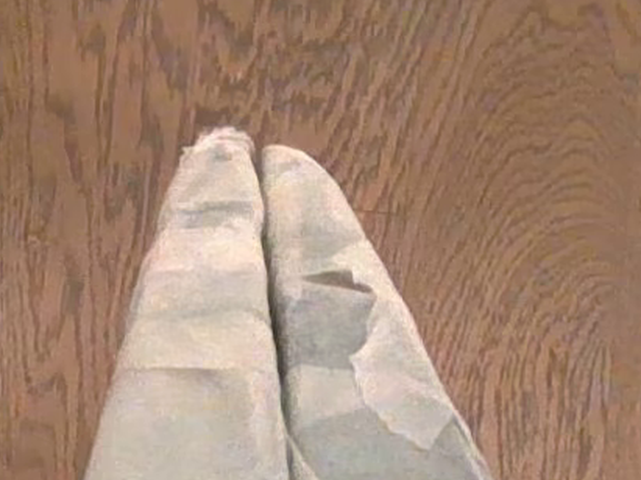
Work out how far the spot at pixel x=130, y=91 is from the camera's viewpoint. I need it in inches.
22
Estimate the camera's range to the spot at pixel x=148, y=117. I need it in inches.
22
Along the viewing direction, how far away is the spot at pixel x=5, y=334 in inches?
21
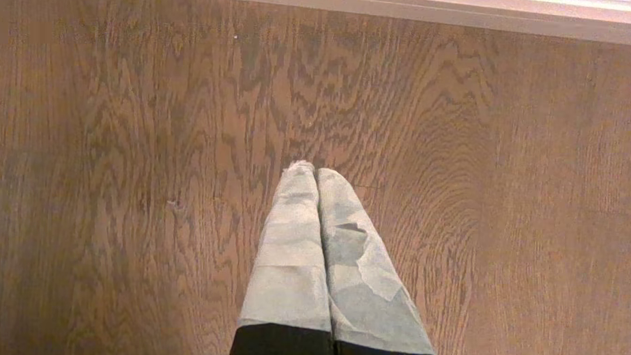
Work out how far the spot at pixel x=38, y=182 is from the camera's viewpoint. I need it in inches.
20
Estimate the camera's range to the spot at pixel x=372, y=178. I need it in inches.
22
Along the viewing direction, how far away is the spot at pixel x=196, y=265 in inches?
21
